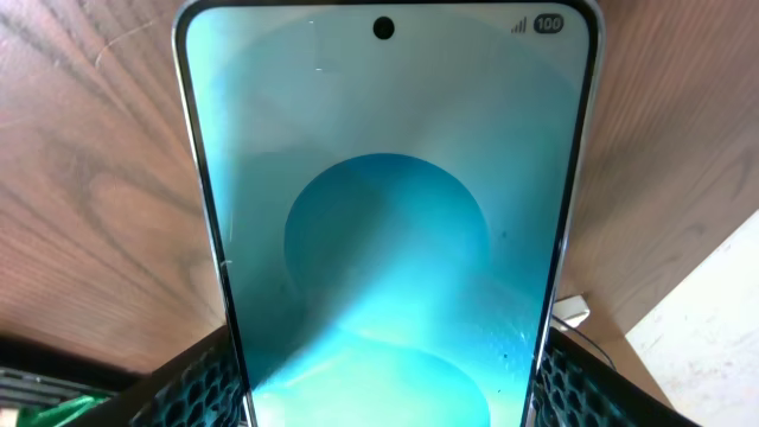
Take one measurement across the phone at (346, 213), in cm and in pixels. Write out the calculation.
Actual span: about 7.0 cm
Edges: (206, 213), (568, 213)
Span in the image = 568 - 206 = 362 px
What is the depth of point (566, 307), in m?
0.550
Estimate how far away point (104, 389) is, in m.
0.378
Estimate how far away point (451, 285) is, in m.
0.080
